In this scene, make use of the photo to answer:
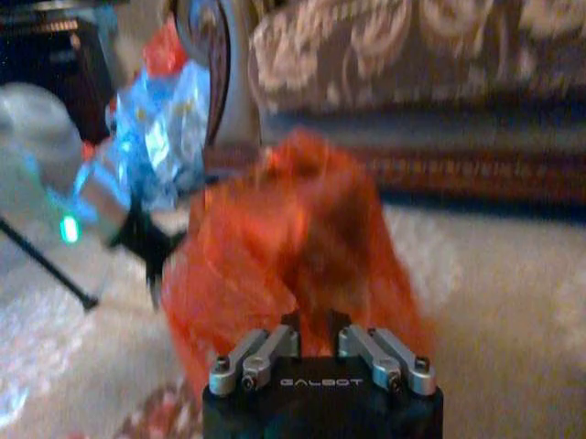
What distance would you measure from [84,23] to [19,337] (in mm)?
1860

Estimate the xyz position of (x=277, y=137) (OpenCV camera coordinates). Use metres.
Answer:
(-0.060, -0.217, 0.977)

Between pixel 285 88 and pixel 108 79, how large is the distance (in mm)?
1878

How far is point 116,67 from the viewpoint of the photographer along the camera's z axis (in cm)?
212.7

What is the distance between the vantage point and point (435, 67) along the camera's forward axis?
2.055 ft

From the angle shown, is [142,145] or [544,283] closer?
[544,283]

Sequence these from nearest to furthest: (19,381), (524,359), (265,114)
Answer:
(524,359), (19,381), (265,114)

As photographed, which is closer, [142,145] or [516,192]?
[516,192]

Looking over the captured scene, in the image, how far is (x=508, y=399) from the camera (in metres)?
0.426

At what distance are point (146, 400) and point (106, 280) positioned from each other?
0.440m

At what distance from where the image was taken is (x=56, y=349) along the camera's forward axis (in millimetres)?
629

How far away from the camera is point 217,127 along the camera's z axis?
107.2 centimetres

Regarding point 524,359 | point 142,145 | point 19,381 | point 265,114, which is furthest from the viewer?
point 142,145

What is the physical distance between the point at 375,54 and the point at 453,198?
42.6 centimetres

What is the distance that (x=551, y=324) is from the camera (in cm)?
51.5

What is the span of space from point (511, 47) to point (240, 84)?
0.719 m

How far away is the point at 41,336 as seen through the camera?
26.44 inches

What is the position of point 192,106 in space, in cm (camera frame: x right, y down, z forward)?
(-41.6, -36.1, 119.5)

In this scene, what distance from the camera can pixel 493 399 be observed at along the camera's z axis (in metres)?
0.429

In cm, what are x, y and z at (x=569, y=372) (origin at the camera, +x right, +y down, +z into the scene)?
(40.8, 16.5, 44.5)

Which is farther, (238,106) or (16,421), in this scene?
(238,106)

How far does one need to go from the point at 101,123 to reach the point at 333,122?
1.778 meters

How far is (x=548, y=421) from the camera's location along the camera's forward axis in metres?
0.398
